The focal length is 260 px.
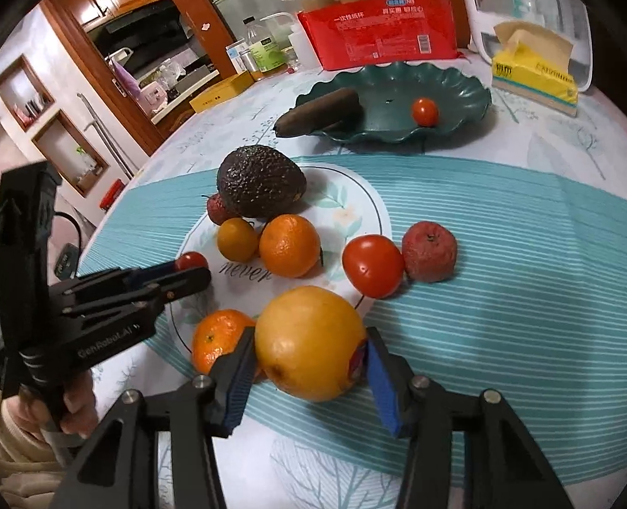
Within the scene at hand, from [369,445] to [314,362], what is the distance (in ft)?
0.19

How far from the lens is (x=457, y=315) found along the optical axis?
0.12 metres

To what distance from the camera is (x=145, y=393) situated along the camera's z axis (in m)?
0.15

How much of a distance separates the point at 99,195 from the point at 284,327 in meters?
1.82

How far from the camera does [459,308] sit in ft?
0.40

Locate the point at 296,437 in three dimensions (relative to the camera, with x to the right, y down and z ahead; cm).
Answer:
(-0.9, 9.8, 11.1)

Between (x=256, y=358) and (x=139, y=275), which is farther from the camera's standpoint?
(x=139, y=275)

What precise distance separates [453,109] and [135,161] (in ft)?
5.55

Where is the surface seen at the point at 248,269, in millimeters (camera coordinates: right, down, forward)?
(-49, 11, 188)

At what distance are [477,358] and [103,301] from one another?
207mm

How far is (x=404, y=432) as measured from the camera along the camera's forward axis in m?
0.06

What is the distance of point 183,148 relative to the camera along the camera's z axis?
0.45 meters

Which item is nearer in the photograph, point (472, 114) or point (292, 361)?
point (292, 361)

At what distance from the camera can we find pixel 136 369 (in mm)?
172

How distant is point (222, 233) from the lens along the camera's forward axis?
0.18 meters

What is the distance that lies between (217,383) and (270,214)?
0.14m

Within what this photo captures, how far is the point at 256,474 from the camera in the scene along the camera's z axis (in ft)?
0.33

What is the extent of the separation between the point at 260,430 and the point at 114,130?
167.7cm

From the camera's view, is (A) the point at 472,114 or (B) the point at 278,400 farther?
(A) the point at 472,114

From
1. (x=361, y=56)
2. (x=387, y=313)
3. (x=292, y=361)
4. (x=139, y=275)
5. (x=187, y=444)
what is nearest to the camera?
(x=187, y=444)

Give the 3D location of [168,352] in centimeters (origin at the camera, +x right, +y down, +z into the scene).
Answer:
(-11.9, 7.8, 17.1)

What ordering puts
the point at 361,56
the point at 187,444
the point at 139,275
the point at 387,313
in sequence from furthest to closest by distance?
the point at 361,56 → the point at 139,275 → the point at 387,313 → the point at 187,444

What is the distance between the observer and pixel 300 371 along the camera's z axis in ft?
0.30
